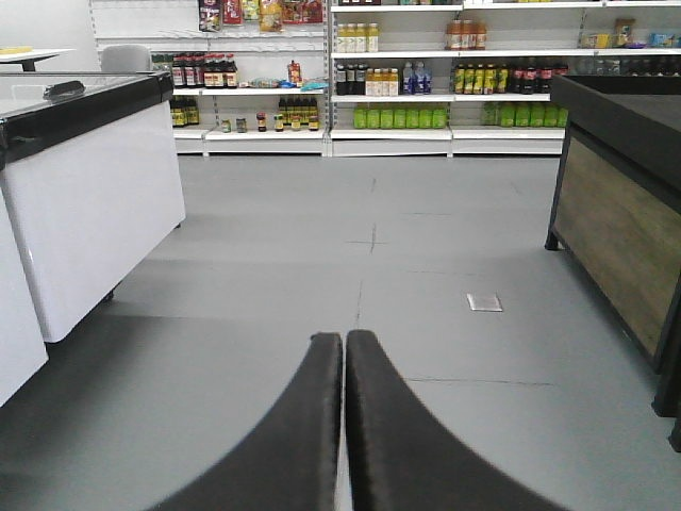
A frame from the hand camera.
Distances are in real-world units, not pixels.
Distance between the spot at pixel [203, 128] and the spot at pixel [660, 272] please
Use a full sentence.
The direct distance between the spot at pixel [203, 128] and the spot at pixel [660, 272] works out to 356cm.
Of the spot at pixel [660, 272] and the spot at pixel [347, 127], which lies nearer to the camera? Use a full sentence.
Looking at the spot at pixel [660, 272] and the spot at pixel [347, 127], the camera sits closer to the spot at pixel [660, 272].
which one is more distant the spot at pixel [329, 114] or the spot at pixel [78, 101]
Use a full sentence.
Comparing how far the spot at pixel [329, 114] and the spot at pixel [78, 101] are from the camera, the farther is the spot at pixel [329, 114].
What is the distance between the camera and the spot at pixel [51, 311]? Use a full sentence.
The depth of the spot at pixel [51, 311] is 121cm.
